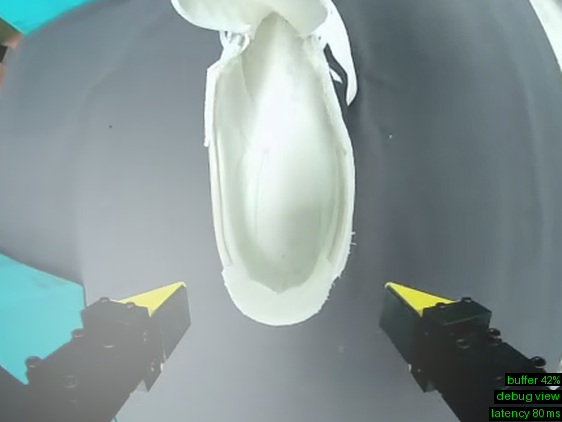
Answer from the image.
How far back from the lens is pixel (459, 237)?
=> about 214 mm
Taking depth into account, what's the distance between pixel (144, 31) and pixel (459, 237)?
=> about 403 mm
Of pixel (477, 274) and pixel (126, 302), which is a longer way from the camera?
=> pixel (477, 274)
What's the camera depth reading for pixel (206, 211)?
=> about 228 mm
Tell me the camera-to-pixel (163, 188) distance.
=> about 230 mm
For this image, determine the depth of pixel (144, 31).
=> about 236 mm
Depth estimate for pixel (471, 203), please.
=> about 214 mm
